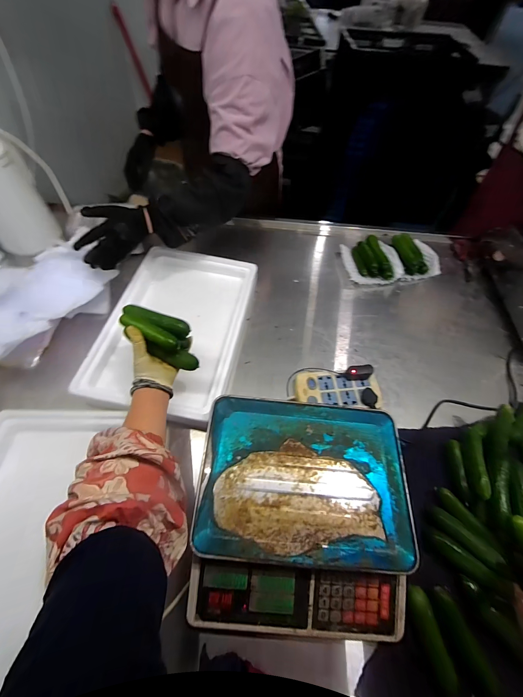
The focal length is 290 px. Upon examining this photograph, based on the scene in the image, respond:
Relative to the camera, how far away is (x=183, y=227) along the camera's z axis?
2.231 feet

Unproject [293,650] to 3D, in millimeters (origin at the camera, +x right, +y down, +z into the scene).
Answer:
(140, 1304, 1241)

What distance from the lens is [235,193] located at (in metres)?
0.674

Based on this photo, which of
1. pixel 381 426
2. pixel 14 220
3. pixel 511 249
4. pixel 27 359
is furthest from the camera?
pixel 511 249

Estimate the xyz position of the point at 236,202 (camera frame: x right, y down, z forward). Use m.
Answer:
(-0.059, -0.349, 0.688)

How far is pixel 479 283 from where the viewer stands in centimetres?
89.3

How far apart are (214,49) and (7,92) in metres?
0.701

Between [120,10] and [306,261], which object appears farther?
[120,10]

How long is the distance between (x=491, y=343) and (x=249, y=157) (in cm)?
76.9

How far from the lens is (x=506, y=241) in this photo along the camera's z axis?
0.845 metres

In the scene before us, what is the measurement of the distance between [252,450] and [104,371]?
1.235 ft

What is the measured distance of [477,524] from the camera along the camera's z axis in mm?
489

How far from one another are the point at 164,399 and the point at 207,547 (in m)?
0.231

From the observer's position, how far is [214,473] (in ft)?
1.499

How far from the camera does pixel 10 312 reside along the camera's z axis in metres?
0.577

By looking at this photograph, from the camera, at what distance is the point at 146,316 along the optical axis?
518 millimetres

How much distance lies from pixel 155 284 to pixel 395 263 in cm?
65.9

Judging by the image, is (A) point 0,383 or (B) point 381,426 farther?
(A) point 0,383

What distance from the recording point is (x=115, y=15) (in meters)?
1.260

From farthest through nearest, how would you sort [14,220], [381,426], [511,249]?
[511,249] > [14,220] > [381,426]

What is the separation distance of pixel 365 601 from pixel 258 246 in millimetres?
1008

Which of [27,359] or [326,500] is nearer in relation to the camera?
[326,500]

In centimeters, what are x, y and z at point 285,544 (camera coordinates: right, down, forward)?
(3.4, 28.5, 41.7)
